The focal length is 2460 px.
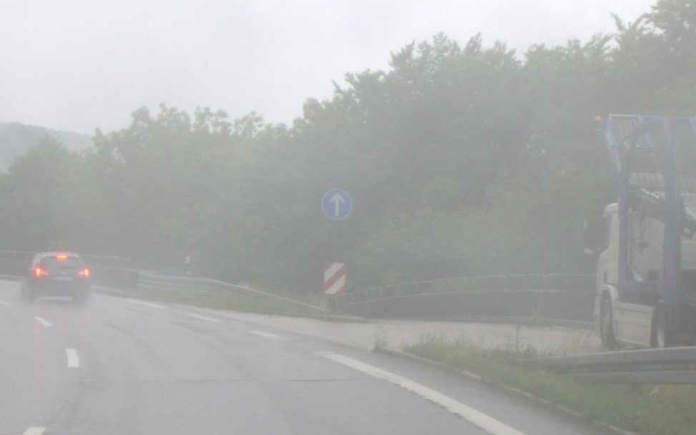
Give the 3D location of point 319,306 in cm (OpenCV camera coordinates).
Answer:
(-71, 220, 6132)

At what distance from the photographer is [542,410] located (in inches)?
965

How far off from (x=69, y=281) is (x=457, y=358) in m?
39.0

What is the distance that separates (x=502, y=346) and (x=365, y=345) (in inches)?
1037

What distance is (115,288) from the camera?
235 feet

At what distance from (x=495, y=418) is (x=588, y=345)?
13.8 ft

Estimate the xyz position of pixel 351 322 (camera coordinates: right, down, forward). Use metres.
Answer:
(0.08, 2.51, 59.45)

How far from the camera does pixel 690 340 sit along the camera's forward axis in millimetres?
38940

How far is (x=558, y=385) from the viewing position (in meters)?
25.4

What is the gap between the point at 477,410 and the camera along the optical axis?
2431 centimetres

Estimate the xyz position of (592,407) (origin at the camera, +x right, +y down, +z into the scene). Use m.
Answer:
(2.27, 1.75, 22.71)

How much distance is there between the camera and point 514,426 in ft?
72.8

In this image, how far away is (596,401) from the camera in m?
22.7

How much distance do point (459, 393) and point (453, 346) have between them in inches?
301

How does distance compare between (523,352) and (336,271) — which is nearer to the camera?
(523,352)

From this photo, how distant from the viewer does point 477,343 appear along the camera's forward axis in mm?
34502

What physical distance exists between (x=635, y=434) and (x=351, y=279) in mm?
39686

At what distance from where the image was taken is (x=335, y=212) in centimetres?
5956

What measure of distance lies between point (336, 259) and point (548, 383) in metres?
33.6
